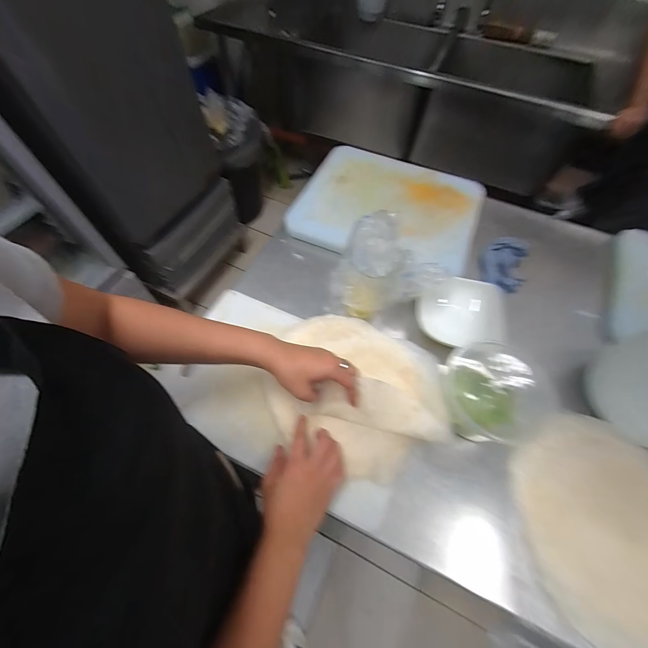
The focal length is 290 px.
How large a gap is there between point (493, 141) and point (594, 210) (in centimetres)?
52.2

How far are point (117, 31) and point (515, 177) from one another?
5.374 ft

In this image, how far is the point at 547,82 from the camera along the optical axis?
4.239 ft

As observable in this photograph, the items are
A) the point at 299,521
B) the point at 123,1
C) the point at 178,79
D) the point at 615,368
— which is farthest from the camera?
the point at 178,79

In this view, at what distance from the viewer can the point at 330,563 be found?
3.343 feet

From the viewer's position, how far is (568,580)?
14.72 inches

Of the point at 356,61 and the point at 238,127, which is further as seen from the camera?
the point at 238,127

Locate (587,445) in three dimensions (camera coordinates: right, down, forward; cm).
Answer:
(39.8, 18.4, 44.1)

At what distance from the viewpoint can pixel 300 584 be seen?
98.8 centimetres

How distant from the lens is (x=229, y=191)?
1.42 m

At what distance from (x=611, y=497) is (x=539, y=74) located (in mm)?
1655

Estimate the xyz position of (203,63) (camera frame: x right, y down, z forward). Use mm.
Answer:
(-605, -1313, 1469)

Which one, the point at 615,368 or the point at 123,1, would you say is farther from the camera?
the point at 123,1

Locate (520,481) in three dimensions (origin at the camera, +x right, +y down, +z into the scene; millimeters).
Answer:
(289, 231, 429)

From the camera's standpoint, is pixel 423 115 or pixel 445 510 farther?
pixel 423 115

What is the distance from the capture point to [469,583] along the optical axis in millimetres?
375

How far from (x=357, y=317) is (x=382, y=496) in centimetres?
29.0

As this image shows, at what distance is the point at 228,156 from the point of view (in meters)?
1.43

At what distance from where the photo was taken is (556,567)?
0.38 m

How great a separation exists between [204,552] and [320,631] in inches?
40.97

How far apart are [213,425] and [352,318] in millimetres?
289

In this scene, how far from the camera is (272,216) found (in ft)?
5.80

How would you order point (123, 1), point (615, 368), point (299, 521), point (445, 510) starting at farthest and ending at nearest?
point (123, 1)
point (615, 368)
point (445, 510)
point (299, 521)
